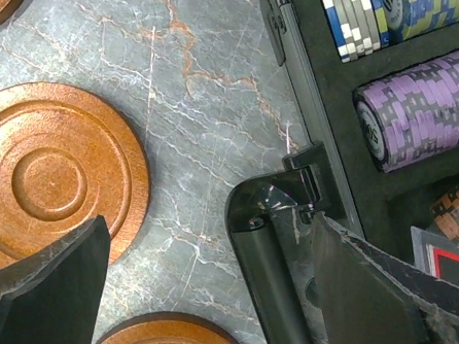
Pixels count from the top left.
Is the gripper going to be short of the poker chip case near (332, 184) even after moving 9 cm in the direction it points? True or false? false
Is the gripper pointing at the poker chip case near (332, 184) tightly enough, meaning within 3.3 cm? True or false? false
Must the jaws be moved left so they line up with the orange-brown coaster near (47, 169)? True or false? true
Give the along-axis distance from the fingertip plane to the orange-brown coaster near (47, 169). In centimeters, please. Round it. 7
